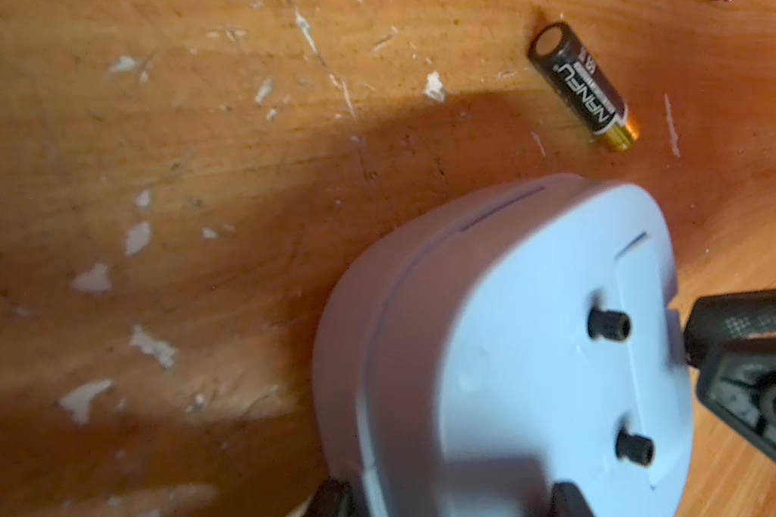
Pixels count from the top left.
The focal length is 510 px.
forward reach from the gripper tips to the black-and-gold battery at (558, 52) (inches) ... 3.5
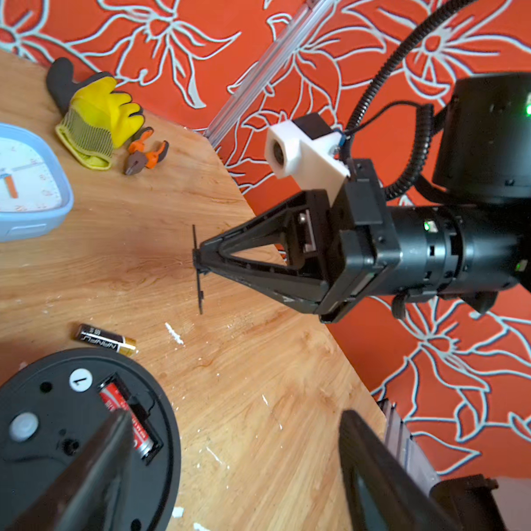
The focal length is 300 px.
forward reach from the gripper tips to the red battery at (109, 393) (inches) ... 2.8
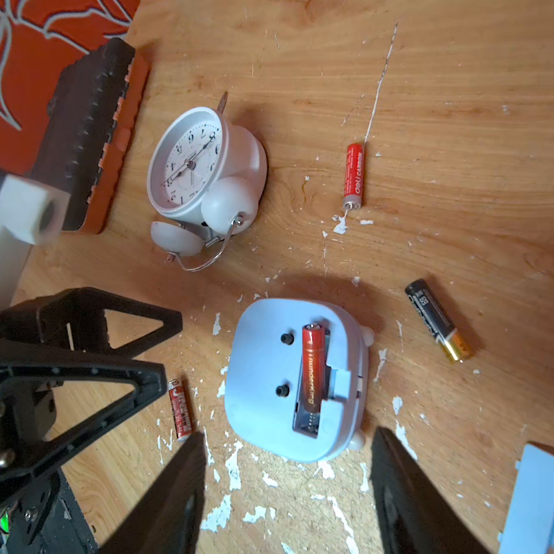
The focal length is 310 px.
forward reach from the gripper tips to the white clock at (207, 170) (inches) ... 8.8
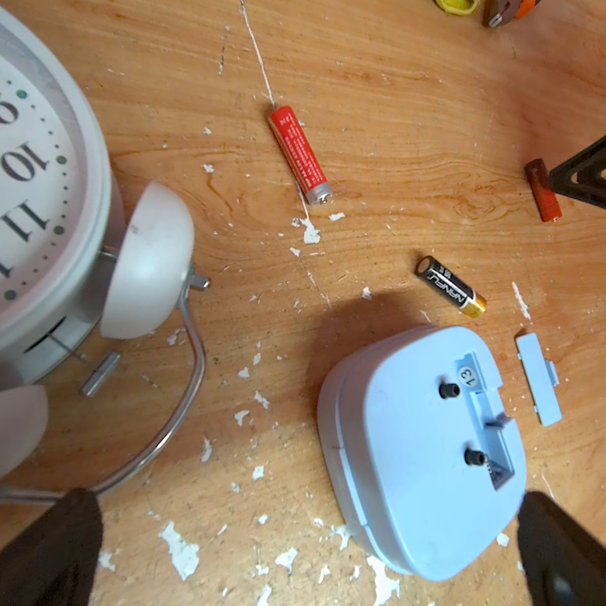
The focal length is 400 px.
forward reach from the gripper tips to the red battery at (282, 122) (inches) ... 6.1
